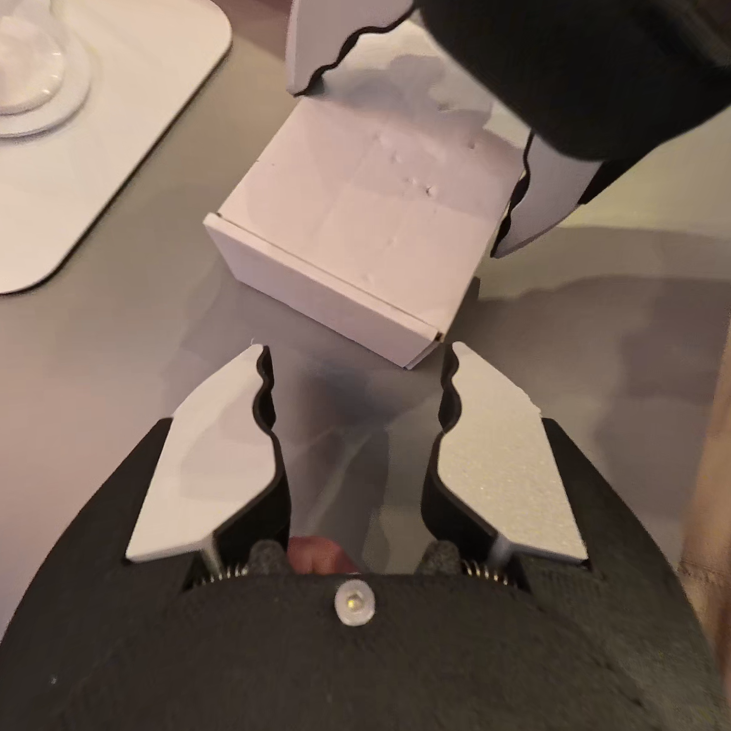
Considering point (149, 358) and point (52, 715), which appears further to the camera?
point (149, 358)

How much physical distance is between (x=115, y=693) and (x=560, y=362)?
0.732 ft

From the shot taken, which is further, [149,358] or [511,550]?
[149,358]

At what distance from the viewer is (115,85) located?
19.4cm

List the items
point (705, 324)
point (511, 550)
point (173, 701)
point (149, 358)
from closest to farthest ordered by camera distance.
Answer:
point (173, 701) → point (511, 550) → point (149, 358) → point (705, 324)

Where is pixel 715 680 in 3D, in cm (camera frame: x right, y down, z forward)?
(4.7, 4.2, 4.5)

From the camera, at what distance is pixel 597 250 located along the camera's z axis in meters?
0.224

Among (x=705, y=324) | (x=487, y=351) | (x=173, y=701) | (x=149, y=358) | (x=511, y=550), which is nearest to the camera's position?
(x=173, y=701)

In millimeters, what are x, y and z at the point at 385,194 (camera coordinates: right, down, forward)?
(9, -75, 148)

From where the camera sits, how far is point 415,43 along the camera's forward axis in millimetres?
167

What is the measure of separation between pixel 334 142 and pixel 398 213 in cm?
4.4

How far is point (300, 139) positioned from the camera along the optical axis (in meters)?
0.148

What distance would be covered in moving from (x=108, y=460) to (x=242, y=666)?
15.5cm

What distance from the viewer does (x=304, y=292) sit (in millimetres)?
152

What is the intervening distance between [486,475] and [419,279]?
0.297ft

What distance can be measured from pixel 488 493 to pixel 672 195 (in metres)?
0.297

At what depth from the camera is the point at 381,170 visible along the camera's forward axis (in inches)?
5.92

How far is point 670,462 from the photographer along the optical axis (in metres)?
0.198

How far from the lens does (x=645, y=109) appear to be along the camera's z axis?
52mm

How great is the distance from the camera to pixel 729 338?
24.3 centimetres

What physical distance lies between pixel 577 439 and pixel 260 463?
0.618ft

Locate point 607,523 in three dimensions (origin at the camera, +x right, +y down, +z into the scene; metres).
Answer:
(0.046, 0.030, 0.064)

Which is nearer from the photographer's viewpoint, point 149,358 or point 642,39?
point 642,39
